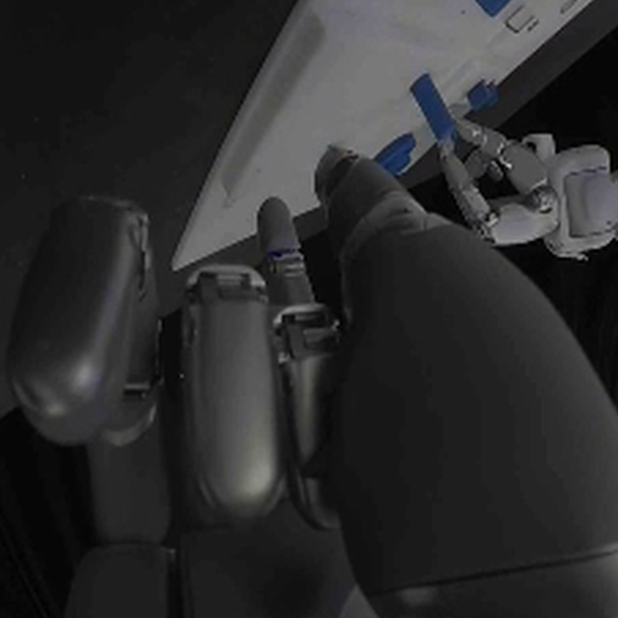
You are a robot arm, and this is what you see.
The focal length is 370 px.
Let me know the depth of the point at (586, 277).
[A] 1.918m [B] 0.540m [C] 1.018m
C

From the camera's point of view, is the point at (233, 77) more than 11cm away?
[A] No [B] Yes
B

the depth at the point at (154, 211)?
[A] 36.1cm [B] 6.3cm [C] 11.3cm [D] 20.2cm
D

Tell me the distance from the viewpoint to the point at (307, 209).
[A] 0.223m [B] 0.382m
B

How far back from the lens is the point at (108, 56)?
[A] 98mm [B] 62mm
A

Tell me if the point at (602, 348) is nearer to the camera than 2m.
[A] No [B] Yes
B

